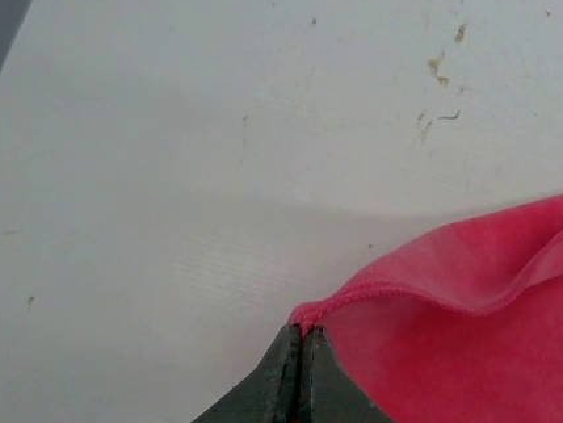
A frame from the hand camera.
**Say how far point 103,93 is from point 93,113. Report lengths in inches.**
0.6

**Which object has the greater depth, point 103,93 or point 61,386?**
point 103,93

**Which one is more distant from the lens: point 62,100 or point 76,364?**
point 62,100

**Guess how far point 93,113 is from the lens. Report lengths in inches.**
14.8

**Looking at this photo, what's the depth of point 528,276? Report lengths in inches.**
11.6

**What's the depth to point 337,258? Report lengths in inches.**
13.1

